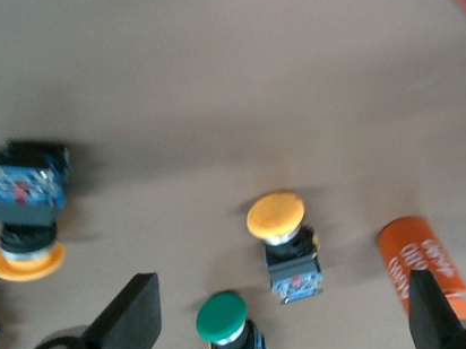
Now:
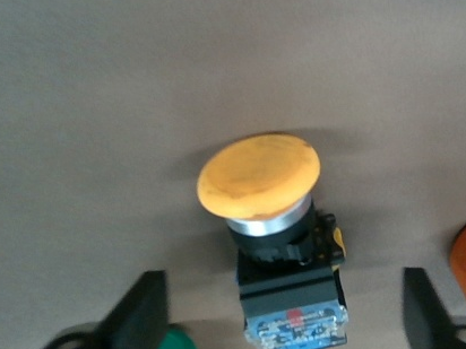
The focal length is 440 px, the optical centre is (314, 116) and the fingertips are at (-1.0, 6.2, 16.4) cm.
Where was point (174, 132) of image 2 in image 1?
[231, 195]
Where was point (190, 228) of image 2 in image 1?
[240, 240]
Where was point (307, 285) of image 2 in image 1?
[301, 264]
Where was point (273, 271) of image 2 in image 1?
[284, 259]
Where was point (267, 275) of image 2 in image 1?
[281, 261]
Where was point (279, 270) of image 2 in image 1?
[287, 258]
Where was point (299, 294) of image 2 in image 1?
[298, 269]
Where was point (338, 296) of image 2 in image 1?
[317, 268]
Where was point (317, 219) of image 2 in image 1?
[304, 231]
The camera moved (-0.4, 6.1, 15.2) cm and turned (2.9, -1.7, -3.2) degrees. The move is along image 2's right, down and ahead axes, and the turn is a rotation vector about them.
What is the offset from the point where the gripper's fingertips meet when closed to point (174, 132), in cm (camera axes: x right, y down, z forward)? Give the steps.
Same point in image 1: (231, 195)
Lens distortion: small
Without the rotation = (231, 195) rotated by (-2.9, 1.7, 3.2) degrees = (239, 213)
Parallax in y = 213 - 132 = 81 px
Pixels from centre = 213 - 116 = 97 px
Depth = (focal length * move down - pixels from centre * move ahead) / parallax = (440 * 6.1 - 97 * 15.2) / 81 = (2684 - 1474.4) / 81 = 1209.6 / 81 = 14.9 cm
Right of the camera = (x - centre x) * depth / focal length = (174 - 314) * 14.9 / 440 = -4.7 cm
Down from the camera = (y - centre y) * depth / focal length = (132 - 116) * 14.9 / 440 = 0.5 cm
Offset = (right, down, depth) - fingertips = (-4.7, 0.5, 14.9) - (-1.0, 6.2, 16.4) = (-3.7, -5.7, -1.5) cm
Is that point where the fingertips would close? no
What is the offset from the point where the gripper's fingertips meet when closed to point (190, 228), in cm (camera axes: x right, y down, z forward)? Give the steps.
Same point in image 1: (240, 240)
Lens distortion: small
Without the rotation = (240, 240) rotated by (-2.9, 1.7, 3.2) degrees = (245, 260)
Parallax in x = 245 - 190 = 55 px
Pixels from centre = 245 - 314 = -69 px
Depth = (focal length * move right - pixels from centre * move ahead) / parallax = (440 * (-0.4) - (-69) * 15.2) / 55 = (-176 - (-1048.8)) / 55 = 872.8 / 55 = 15.9 cm
Right of the camera = (x - centre x) * depth / focal length = (190 - 314) * 15.9 / 440 = -4.5 cm
Down from the camera = (y - centre y) * depth / focal length = (228 - 116) * 15.9 / 440 = 4.0 cm
Offset = (right, down, depth) - fingertips = (-4.5, 4.0, 15.9) - (-1.0, 6.2, 16.4) = (-3.5, -2.2, -0.5) cm
Is that point where the fingertips would close? no
